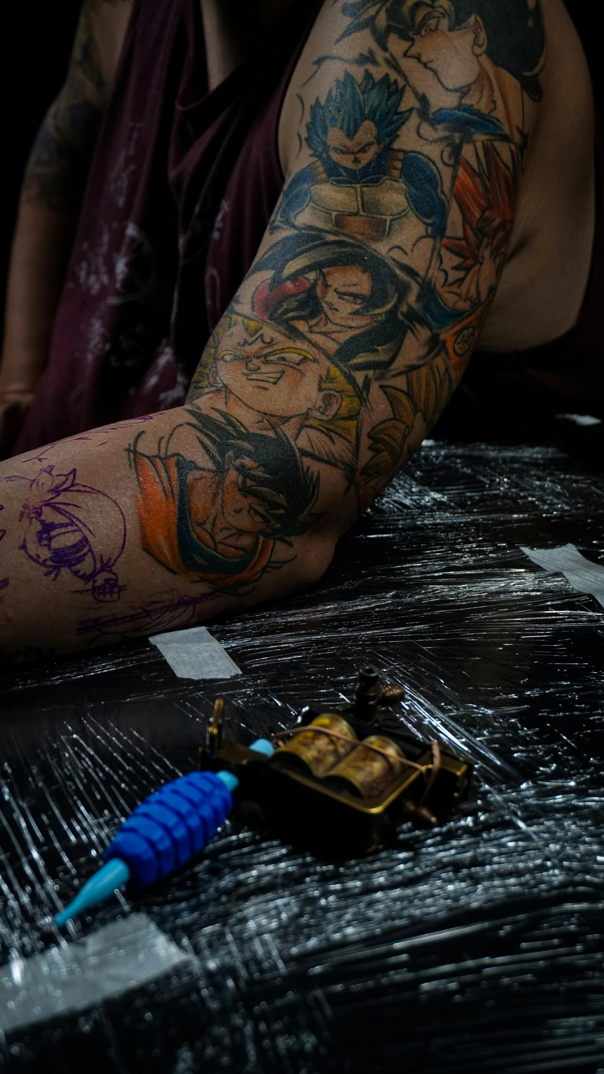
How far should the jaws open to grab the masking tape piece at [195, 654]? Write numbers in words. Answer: Two centimetres
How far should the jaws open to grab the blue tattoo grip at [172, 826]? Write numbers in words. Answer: Two centimetres
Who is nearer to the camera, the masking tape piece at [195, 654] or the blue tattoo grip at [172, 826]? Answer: The blue tattoo grip
